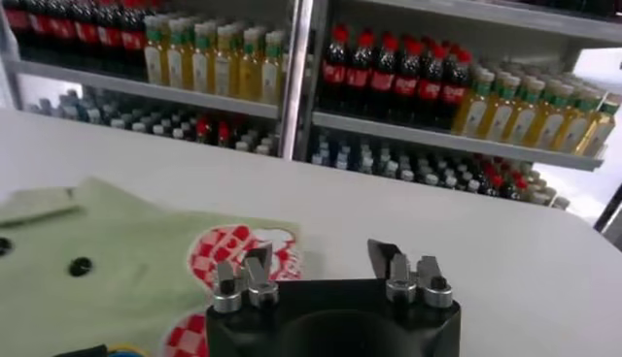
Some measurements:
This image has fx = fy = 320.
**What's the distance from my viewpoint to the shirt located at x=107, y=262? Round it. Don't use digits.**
twenty-six centimetres

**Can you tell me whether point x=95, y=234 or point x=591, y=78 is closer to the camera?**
point x=95, y=234

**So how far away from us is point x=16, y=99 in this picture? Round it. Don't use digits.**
one hundred seventy-seven centimetres

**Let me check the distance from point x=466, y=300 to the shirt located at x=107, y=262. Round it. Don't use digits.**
thirty-one centimetres

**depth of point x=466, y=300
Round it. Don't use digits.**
twenty-nine centimetres

